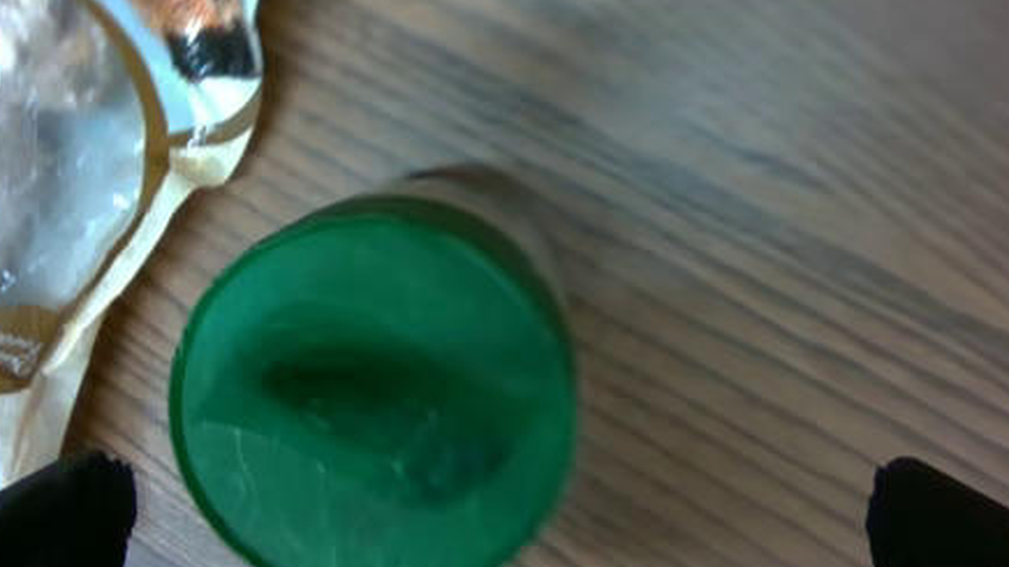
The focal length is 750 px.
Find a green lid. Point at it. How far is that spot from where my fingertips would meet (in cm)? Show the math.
Where the fingertips would meet: pixel (512, 494), depth ≈ 9.5 cm
Green lid: pixel (373, 385), depth ≈ 11.6 cm
Ahead = object depth − fingertip depth = 11.6 − 9.5 = 2.1 cm
Right of the fingertips ≈ -2.1 cm
Down from the fingertips ≈ -0.9 cm
Straight-line distance = √(ahead² + right² + down²) = √(2.1² + (-2.1)² + (-0.9)²) = 3.1 cm
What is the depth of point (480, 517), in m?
0.118
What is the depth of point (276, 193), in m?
0.200
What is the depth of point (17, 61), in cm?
16.6
